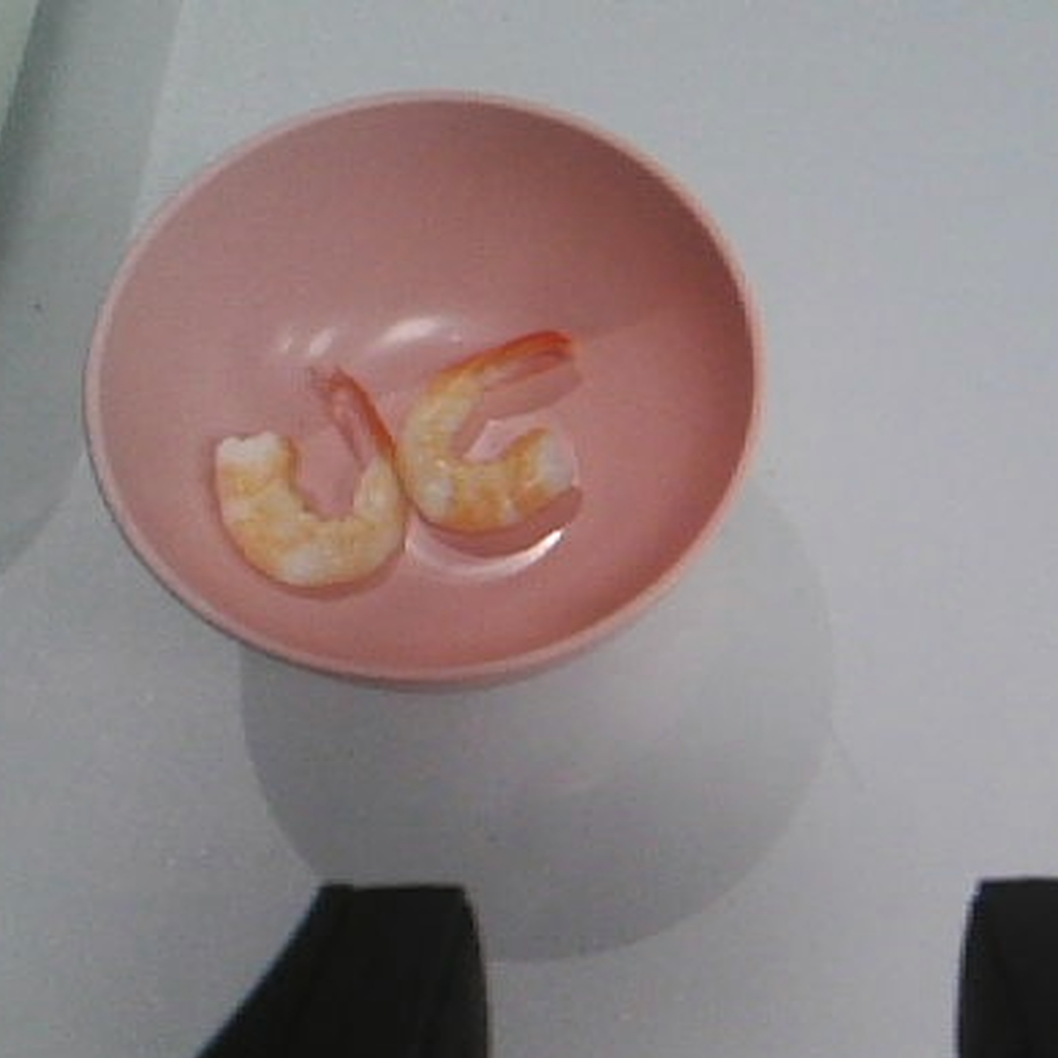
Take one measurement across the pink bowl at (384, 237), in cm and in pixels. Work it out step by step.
Actual size ~ 13.2 cm
Edges: (88, 388), (757, 388)
Size in the image = 757 - 88 = 669 px
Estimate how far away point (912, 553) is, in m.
0.329
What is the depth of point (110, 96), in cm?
35.9
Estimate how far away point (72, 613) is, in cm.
31.2
